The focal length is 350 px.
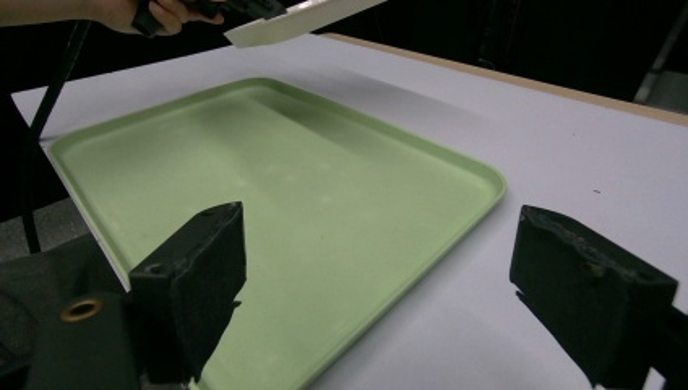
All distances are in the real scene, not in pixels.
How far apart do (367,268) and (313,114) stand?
0.24 metres

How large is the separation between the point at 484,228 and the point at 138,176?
0.991ft

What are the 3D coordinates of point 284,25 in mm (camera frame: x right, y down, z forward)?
(-53, -154, 320)

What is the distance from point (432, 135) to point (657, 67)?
1.61 metres

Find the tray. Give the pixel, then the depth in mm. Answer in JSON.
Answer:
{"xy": [268, 195], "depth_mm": 295}

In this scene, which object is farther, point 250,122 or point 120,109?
point 120,109

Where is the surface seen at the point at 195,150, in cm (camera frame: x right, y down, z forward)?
(-15.0, -4.5, 35.6)

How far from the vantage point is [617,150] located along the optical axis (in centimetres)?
34.4

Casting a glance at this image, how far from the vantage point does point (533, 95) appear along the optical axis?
454mm

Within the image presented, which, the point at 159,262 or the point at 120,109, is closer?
the point at 159,262

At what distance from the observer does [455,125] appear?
0.39 meters

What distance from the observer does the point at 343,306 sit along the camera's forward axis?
20.9 centimetres

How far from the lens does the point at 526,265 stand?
0.09 meters

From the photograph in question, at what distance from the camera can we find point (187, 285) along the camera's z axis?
0.219ft

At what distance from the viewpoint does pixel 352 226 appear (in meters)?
0.26

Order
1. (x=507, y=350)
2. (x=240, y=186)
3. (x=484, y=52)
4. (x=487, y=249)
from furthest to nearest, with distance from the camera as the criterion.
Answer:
(x=484, y=52) > (x=240, y=186) > (x=487, y=249) > (x=507, y=350)

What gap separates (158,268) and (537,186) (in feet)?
1.02

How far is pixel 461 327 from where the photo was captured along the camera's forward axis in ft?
0.66
